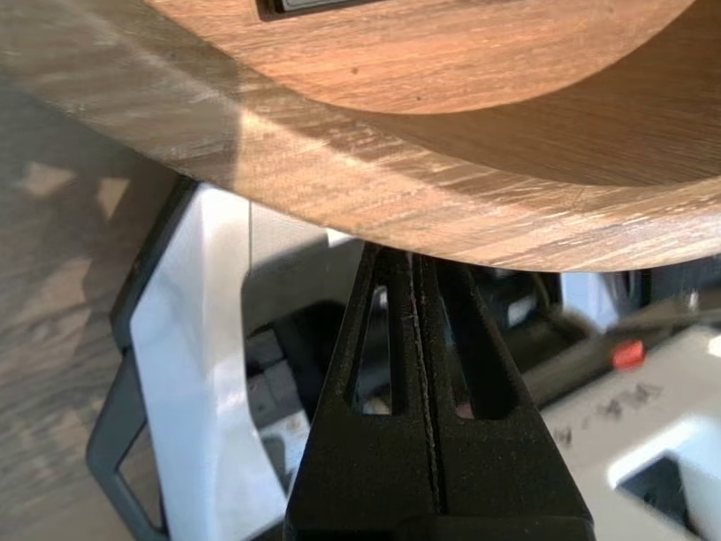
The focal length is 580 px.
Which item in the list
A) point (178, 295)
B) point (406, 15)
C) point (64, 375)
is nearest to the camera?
point (406, 15)

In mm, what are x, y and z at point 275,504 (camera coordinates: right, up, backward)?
(-74, -202, -499)

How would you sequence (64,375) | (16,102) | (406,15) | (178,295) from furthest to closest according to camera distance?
(64,375) > (16,102) > (178,295) > (406,15)

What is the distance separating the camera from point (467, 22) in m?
0.187

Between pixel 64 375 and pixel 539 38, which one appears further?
pixel 64 375

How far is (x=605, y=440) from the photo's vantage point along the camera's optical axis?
27.3 cm

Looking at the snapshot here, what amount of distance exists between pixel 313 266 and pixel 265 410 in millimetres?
153

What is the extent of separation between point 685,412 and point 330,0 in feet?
0.810

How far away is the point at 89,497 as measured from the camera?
0.785 meters

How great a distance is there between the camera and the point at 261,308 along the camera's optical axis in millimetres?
468

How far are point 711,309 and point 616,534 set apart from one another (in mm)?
181

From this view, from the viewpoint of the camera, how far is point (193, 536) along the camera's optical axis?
484 mm

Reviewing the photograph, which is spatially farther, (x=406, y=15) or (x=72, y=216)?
(x=72, y=216)

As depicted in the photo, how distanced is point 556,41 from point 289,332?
0.359 meters

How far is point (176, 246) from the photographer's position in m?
0.423

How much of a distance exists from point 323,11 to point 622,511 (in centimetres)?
21.9

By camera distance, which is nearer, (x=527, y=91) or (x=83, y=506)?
(x=527, y=91)

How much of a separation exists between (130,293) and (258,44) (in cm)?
33.4

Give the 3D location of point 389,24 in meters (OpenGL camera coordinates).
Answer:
(0.009, 0.076, -0.177)

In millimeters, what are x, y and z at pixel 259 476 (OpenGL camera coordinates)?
(-84, -172, -481)

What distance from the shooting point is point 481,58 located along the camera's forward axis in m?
0.192

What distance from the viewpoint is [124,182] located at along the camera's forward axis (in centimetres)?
65.5

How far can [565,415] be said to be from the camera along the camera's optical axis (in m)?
0.297
